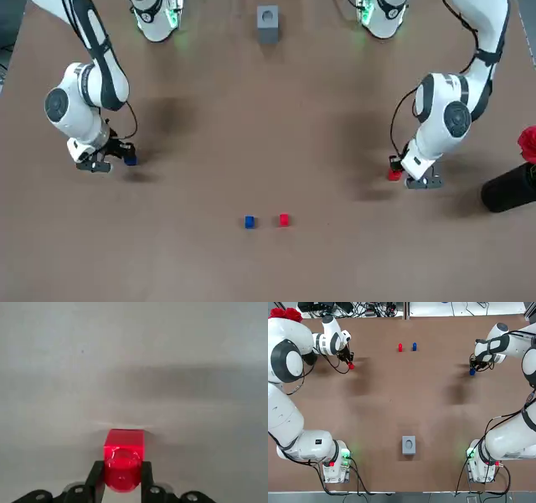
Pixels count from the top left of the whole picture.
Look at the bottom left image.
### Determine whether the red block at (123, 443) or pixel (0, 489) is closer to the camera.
the red block at (123, 443)

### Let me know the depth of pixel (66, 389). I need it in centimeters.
18.9 cm

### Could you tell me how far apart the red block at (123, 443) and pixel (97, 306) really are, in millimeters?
112 mm

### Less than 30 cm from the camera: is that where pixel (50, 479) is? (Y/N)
Y

